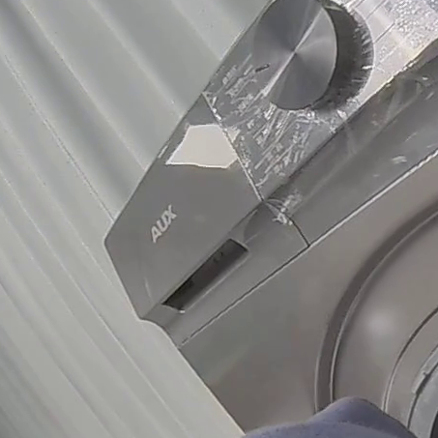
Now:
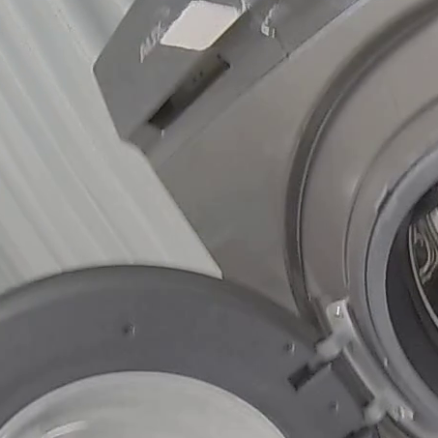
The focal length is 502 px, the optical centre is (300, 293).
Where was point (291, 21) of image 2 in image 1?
[309, 211]
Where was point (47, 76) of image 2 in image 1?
[61, 217]
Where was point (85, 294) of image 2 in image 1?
out of view
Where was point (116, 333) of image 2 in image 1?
out of view
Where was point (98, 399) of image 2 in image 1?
out of view
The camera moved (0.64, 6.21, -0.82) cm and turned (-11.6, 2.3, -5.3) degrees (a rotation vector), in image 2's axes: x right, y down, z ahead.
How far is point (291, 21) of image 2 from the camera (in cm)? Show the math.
Same point in image 1: (309, 211)
Lens distortion: too large to triangulate
Depth: about 28.8 cm
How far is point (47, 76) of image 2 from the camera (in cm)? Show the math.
Same point in image 1: (61, 217)
Lens distortion: too large to triangulate
Depth: about 127.0 cm
